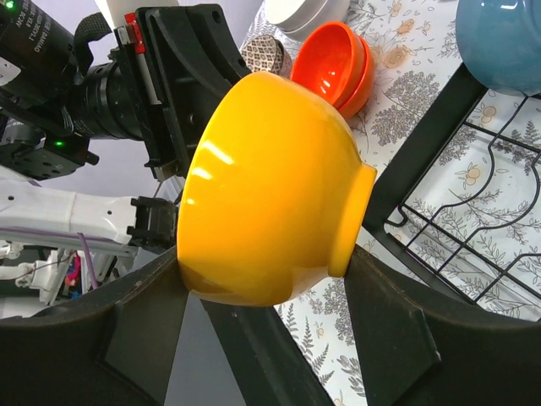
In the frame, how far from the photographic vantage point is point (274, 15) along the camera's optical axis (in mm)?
463

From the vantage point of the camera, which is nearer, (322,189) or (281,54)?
(322,189)

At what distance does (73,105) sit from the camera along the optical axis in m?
0.243

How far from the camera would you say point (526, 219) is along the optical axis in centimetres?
26.3

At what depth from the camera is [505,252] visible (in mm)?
268

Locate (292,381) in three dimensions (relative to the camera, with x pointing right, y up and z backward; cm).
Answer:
(2.5, -21.0, -39.6)

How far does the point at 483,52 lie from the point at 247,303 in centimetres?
24.1

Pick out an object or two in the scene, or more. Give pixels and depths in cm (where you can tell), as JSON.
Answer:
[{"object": "yellow bowl", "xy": [266, 194], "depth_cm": 11.2}, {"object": "white bowl", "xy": [300, 10]}, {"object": "patterned bowl", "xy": [266, 55], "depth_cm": 49.7}, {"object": "blue bowl", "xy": [502, 42], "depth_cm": 22.0}, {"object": "dish rack", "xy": [423, 143], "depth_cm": 28.6}, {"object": "orange bowl", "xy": [334, 59], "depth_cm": 40.8}]

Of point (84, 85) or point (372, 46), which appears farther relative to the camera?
point (372, 46)

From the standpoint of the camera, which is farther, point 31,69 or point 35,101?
point 35,101

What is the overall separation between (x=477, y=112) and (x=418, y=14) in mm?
159

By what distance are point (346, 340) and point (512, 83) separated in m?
0.277

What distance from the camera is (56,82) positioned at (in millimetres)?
217

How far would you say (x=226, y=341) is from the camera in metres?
0.505

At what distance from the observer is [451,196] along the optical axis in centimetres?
31.0

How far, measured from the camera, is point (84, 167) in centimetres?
75.1

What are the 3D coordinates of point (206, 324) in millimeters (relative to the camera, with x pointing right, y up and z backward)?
(-107, -197, -554)

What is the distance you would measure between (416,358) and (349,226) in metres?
0.059
